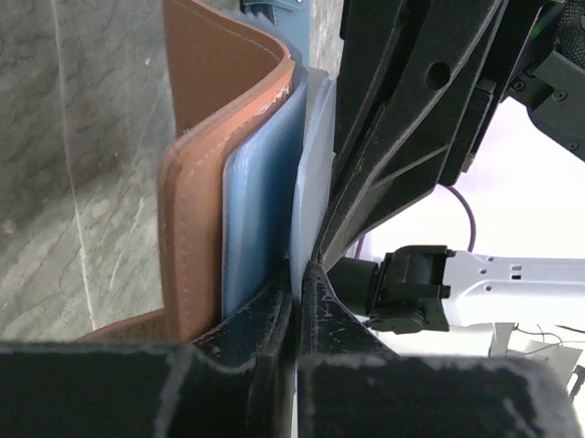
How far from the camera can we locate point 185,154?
0.084m

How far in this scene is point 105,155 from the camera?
0.645 feet

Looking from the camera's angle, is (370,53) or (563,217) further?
(563,217)

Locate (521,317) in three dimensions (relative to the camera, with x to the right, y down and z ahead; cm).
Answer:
(21.1, 9.1, 38.3)

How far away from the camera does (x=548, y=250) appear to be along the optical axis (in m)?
0.689

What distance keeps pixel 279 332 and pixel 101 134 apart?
0.146 m

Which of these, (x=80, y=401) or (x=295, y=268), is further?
(x=295, y=268)

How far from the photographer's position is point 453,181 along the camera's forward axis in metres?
0.192

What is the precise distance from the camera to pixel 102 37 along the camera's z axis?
0.609 feet

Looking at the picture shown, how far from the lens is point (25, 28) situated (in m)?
0.156

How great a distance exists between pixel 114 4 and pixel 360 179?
0.132 m

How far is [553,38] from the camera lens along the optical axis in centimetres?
20.2

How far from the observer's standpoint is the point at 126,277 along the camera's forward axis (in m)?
0.220

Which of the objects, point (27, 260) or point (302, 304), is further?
point (27, 260)

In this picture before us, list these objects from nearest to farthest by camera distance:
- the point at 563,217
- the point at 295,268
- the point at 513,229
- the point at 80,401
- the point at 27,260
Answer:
the point at 80,401, the point at 295,268, the point at 27,260, the point at 563,217, the point at 513,229

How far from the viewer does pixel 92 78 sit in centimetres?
18.4

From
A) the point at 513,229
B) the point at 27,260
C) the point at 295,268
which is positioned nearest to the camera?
the point at 295,268

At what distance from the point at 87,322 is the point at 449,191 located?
0.618 meters

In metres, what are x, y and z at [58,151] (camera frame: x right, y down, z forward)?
(-0.091, -0.026, 0.175)

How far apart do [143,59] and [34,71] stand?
0.058 metres

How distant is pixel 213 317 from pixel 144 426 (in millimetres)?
73

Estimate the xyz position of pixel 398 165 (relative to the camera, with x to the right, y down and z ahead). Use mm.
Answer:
(42, -21, 169)

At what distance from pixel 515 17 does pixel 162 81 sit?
0.164 meters
